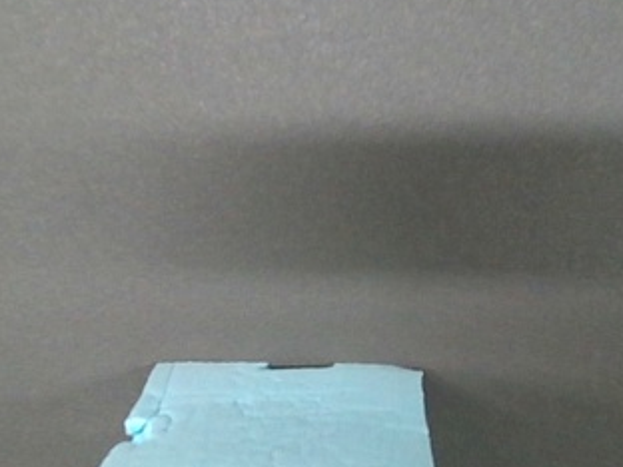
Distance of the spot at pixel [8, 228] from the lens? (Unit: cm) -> 16.1 cm.
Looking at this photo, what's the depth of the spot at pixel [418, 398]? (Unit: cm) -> 15.0 cm.
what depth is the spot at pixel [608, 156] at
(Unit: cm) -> 15.0 cm.
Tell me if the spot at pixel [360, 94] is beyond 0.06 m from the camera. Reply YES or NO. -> YES.
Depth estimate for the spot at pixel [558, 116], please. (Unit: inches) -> 5.9 in.
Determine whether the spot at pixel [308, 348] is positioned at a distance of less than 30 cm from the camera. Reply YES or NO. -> YES.
